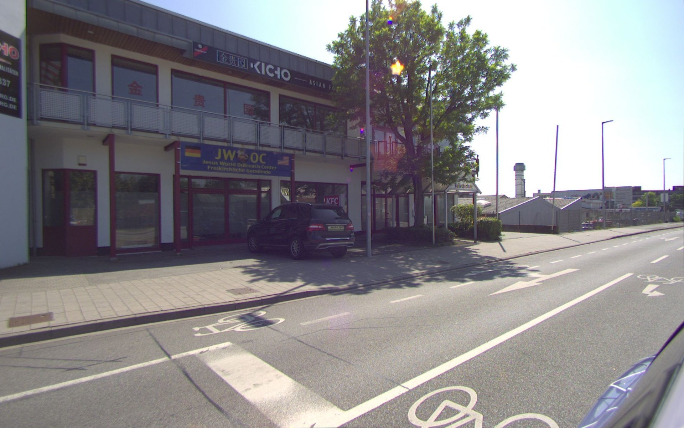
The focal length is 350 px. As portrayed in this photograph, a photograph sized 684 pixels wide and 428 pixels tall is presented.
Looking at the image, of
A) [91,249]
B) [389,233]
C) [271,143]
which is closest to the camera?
[91,249]

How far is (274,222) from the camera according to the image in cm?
1217

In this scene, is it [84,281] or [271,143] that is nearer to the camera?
[84,281]

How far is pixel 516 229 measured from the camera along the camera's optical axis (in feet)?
87.2

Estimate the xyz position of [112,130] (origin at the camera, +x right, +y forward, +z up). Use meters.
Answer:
(-7.02, 11.03, 2.37)

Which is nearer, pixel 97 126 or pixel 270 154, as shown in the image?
pixel 97 126

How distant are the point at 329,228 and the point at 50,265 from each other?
24.9 feet

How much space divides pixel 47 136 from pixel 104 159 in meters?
1.65

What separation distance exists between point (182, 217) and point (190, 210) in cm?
40

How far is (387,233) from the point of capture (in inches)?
714

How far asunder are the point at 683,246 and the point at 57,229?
24248 millimetres

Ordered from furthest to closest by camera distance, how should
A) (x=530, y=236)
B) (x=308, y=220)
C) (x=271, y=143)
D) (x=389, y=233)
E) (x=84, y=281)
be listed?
(x=530, y=236)
(x=389, y=233)
(x=271, y=143)
(x=308, y=220)
(x=84, y=281)

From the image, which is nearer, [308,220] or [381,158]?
[308,220]

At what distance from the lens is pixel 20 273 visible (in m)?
8.44

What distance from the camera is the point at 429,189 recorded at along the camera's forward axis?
687 inches

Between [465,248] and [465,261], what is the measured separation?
3410 millimetres

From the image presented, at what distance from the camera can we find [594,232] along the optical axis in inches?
988

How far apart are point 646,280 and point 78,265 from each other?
1423 centimetres

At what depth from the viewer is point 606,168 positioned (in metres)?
31.0

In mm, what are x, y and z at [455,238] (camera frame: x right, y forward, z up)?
(6198, 18525, -1421)

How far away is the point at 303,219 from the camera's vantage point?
10842 millimetres

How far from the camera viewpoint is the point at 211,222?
48.5 ft

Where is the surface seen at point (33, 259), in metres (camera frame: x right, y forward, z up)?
(-9.18, 10.67, -1.43)
